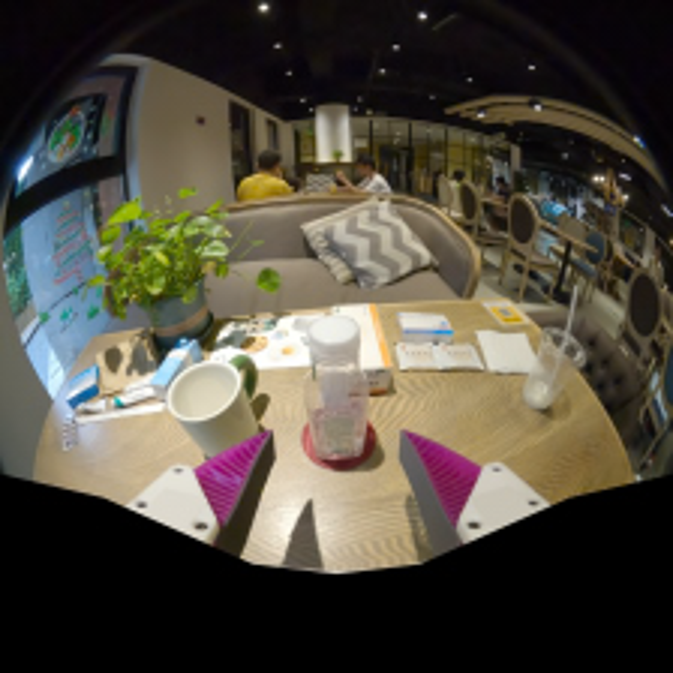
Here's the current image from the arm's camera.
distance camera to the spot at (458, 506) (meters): 0.073
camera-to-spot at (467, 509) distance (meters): 0.070
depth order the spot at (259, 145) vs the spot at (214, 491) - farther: spot at (259, 145)
